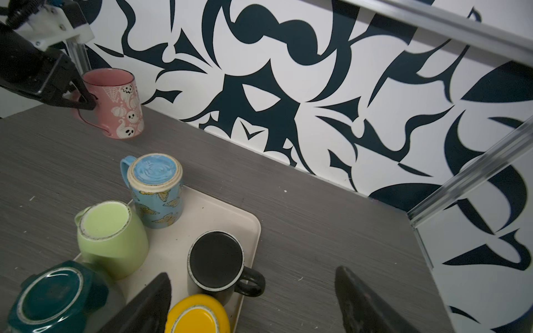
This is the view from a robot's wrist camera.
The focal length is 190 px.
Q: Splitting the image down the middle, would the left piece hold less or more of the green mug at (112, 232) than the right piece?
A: More.
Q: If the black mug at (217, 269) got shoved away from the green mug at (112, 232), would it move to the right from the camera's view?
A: Yes.
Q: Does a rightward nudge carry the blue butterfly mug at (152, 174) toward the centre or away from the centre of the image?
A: Toward the centre.
